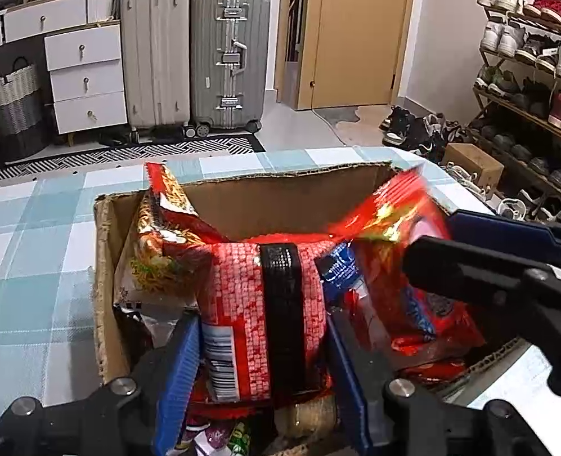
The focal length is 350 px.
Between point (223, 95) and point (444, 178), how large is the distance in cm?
134.2

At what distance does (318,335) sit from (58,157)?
1788 mm

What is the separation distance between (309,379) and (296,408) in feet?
0.043

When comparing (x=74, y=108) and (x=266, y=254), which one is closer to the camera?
(x=266, y=254)

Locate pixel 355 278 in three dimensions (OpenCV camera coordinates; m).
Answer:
(0.033, 0.022, 0.147)

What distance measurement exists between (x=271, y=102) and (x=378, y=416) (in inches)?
90.30

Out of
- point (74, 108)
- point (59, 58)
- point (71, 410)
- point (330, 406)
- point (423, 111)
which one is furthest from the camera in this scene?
point (423, 111)

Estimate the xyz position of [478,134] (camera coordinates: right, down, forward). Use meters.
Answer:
(1.030, -0.481, 1.542)

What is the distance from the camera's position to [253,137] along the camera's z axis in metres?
1.726

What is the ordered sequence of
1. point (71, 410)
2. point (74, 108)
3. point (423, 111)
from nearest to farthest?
point (71, 410)
point (74, 108)
point (423, 111)

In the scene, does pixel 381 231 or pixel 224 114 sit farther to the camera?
pixel 224 114

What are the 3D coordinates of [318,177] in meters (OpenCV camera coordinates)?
(0.027, -0.035, 0.238)

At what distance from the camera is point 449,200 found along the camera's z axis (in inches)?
17.35

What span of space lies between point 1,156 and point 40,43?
66.8 cm

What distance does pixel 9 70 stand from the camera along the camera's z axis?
142.0cm

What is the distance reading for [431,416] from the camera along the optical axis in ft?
0.212

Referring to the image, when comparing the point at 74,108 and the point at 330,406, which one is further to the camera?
the point at 74,108

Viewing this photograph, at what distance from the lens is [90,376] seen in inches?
8.10

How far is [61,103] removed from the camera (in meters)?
1.371

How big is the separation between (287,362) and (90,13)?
1.706 metres

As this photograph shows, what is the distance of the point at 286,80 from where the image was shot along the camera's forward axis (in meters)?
2.132

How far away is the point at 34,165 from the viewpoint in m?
1.387

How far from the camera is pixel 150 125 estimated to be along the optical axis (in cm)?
160.4
